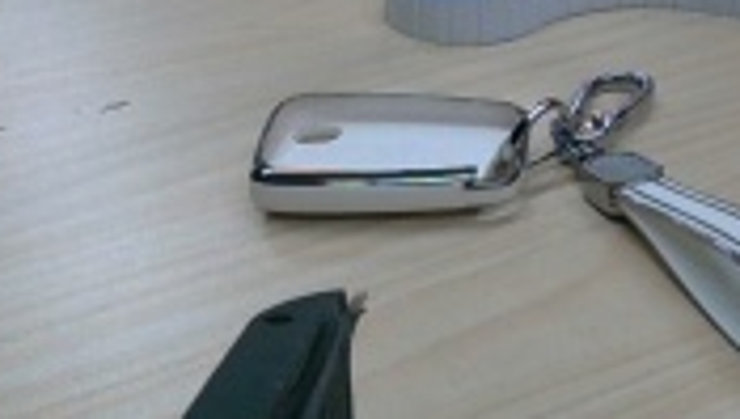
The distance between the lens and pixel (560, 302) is 7.7 inches.
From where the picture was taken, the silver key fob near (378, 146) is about 9.1 inches away.
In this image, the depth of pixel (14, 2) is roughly 14.4 inches.
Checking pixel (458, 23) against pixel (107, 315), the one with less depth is pixel (107, 315).
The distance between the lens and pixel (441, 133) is 9.2 inches.
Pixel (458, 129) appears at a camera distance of 9.2 inches.
